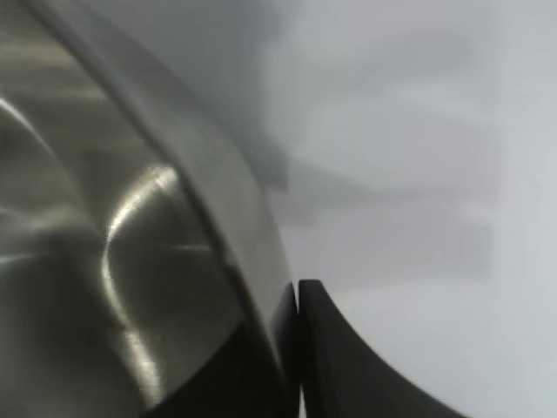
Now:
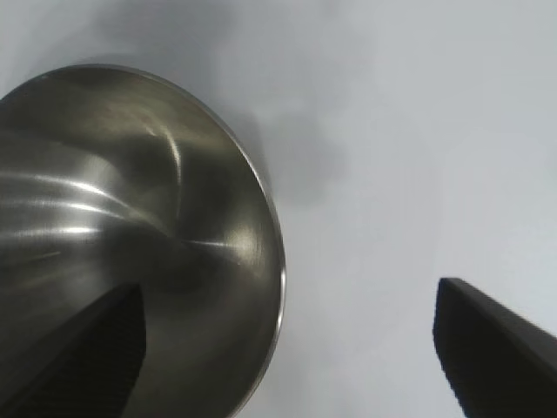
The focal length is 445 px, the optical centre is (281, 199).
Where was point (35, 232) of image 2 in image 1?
out of view
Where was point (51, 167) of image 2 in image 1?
out of view
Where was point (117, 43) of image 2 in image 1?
out of view
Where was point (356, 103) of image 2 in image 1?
out of view
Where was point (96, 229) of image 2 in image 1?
out of view
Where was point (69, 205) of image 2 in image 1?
out of view
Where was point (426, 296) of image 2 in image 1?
[398, 147]
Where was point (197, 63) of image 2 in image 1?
out of view
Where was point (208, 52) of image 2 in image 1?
out of view
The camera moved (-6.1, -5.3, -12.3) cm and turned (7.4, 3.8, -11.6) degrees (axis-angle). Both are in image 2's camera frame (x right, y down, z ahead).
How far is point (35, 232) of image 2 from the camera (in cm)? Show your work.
In image 1: out of view, so can't triangulate
Depth by eye ≈ 28.2 cm
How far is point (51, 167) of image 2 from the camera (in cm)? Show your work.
In image 1: out of view, so can't triangulate
Depth by eye ≈ 27.7 cm
